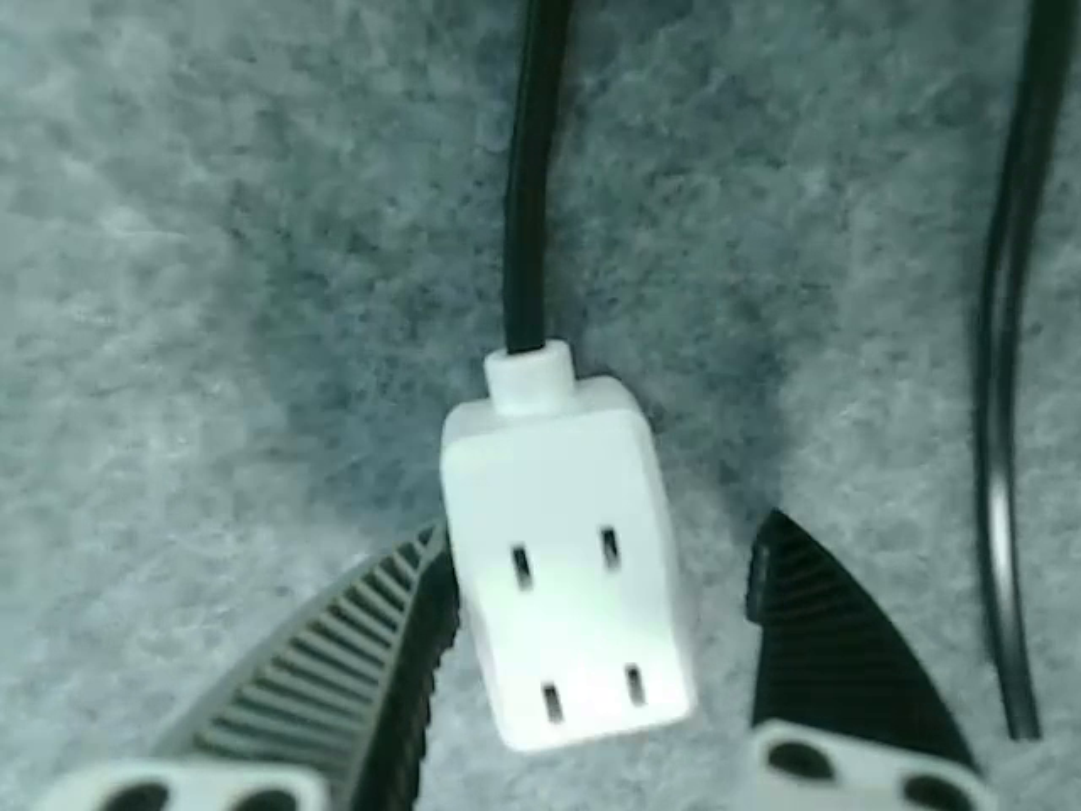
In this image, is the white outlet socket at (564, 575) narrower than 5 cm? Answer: Yes.
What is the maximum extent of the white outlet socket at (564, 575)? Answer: Approximately 5.6 cm.
